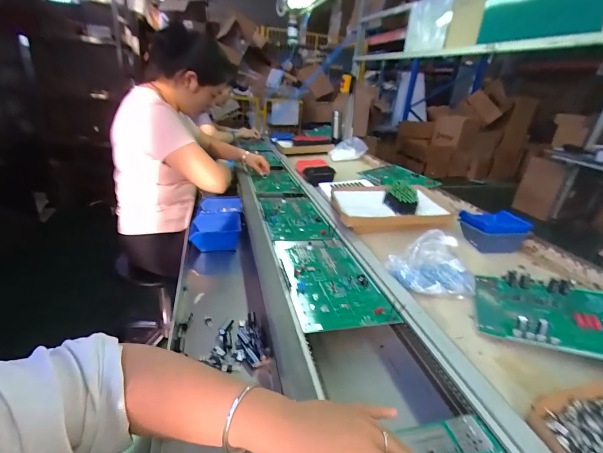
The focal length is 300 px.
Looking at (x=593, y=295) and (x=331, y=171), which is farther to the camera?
(x=331, y=171)

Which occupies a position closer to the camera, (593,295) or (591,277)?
(593,295)

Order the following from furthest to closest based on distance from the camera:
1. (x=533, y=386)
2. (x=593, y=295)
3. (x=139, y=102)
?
1. (x=139, y=102)
2. (x=593, y=295)
3. (x=533, y=386)

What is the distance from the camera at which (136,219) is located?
1.041m

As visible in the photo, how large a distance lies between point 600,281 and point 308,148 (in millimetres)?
1476

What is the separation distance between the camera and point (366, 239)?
0.911 m

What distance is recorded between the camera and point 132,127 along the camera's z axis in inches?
39.48

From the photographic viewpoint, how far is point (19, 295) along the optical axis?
1805mm

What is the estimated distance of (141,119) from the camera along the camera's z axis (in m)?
0.987

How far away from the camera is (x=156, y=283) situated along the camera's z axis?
3.693ft

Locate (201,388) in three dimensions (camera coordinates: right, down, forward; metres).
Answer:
(-0.093, 0.151, 0.282)

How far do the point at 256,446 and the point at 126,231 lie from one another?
98.7 centimetres

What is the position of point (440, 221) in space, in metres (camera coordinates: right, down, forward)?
(0.386, -0.016, 0.845)

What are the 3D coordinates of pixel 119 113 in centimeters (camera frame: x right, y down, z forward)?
(-62.4, -38.4, 101.4)

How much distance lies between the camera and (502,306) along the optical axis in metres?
0.574

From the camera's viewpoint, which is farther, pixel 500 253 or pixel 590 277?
pixel 500 253

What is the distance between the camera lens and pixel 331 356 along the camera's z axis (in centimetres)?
65.5

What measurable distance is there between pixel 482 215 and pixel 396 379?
1.832 feet

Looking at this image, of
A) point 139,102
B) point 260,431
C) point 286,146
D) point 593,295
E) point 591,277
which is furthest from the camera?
point 286,146

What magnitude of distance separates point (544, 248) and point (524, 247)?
4.9 centimetres

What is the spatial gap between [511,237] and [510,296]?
0.212 m

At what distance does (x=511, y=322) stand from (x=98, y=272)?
7.113ft

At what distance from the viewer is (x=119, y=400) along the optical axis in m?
0.277
